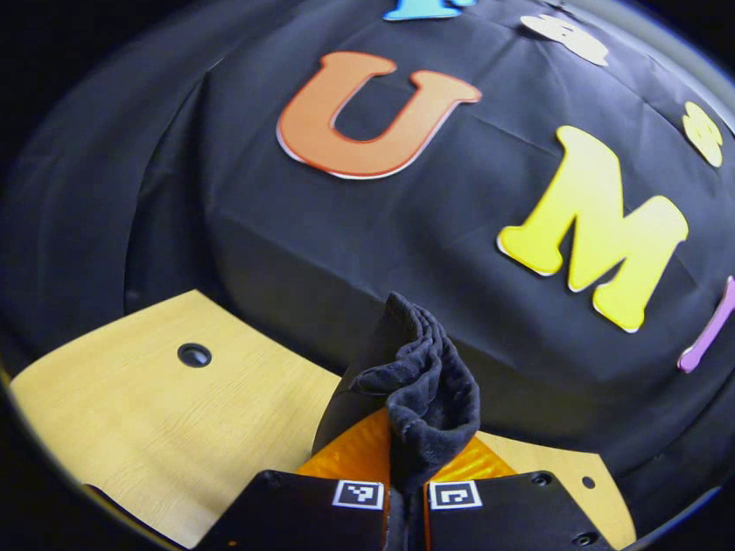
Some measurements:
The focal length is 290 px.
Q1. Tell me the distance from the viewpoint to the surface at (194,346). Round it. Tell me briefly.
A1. Somewhere near 0.36 m.

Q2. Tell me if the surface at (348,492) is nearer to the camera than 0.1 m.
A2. Yes

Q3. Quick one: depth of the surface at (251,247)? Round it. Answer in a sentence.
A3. That's 0.44 m.

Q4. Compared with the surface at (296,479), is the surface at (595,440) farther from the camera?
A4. Yes

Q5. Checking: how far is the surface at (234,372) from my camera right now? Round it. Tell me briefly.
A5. Close to 0.36 m.

